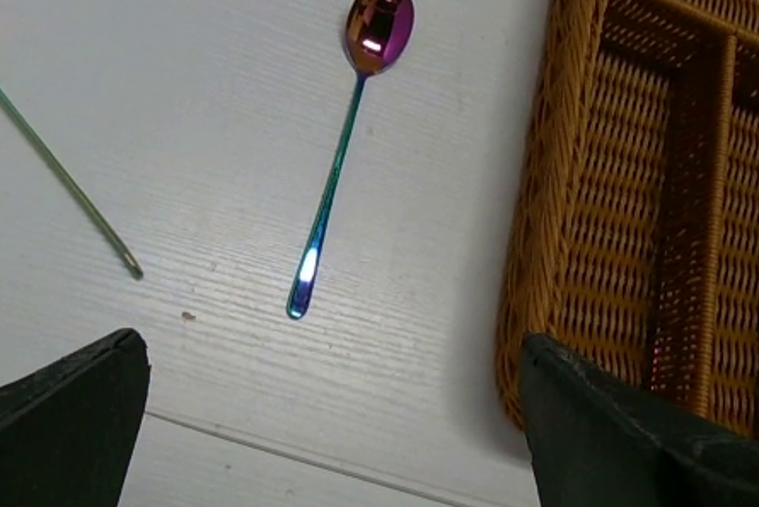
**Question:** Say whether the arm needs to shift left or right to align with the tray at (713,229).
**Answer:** right

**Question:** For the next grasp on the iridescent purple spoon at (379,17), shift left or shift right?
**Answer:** right

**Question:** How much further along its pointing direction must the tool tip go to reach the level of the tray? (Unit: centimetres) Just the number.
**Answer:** 18.0

